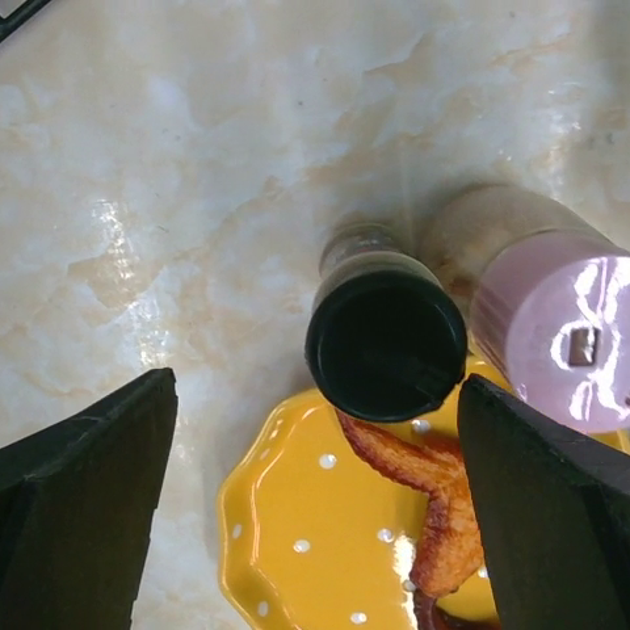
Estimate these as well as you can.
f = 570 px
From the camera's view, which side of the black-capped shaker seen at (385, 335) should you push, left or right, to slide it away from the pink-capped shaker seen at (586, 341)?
Right
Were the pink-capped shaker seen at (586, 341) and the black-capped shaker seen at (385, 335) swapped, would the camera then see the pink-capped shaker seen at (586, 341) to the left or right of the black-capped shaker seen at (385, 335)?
Left
